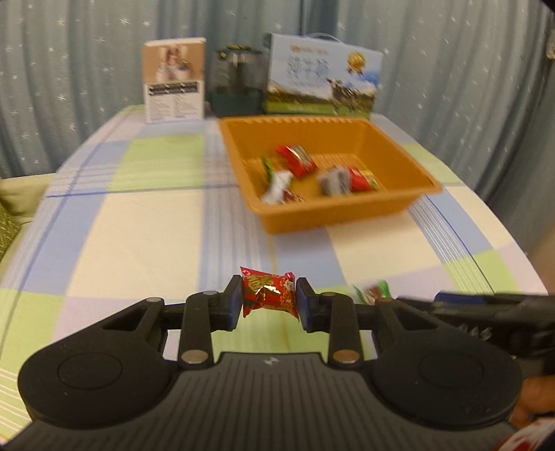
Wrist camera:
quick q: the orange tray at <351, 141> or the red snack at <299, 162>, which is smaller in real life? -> the red snack
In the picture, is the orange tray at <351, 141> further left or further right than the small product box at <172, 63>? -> right
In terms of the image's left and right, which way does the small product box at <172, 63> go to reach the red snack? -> right
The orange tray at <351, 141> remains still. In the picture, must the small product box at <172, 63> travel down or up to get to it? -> down
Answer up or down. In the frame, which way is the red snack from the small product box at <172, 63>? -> down
